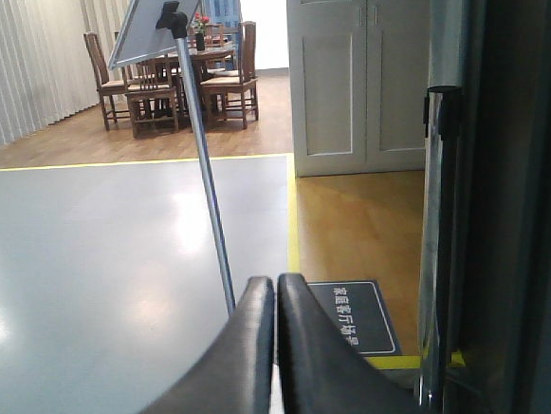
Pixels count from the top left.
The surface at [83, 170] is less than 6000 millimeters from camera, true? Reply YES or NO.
YES
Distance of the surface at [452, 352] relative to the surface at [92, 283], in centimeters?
149.0 centimeters
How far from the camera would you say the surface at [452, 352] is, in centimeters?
145.5 centimeters
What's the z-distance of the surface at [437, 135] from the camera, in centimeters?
95.9 centimeters
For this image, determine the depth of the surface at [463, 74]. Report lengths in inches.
43.8 inches
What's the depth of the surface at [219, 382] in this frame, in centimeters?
7.3 centimeters
